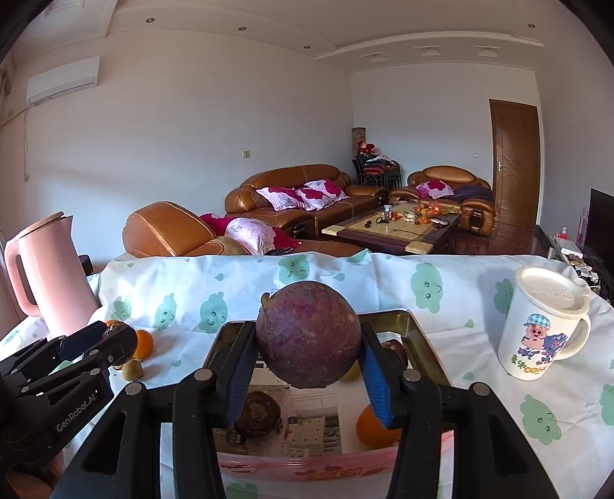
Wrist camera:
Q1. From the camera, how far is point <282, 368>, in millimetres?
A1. Around 91 mm.

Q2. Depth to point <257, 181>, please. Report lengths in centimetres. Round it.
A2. It's 273 cm away.

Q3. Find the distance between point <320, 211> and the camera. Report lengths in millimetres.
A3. Point <320, 211> sits about 2543 mm away.

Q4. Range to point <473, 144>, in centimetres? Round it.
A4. 307 cm or so.

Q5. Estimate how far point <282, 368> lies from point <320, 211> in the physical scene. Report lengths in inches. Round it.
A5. Best guess: 98 in.

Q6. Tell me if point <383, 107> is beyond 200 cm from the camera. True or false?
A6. true

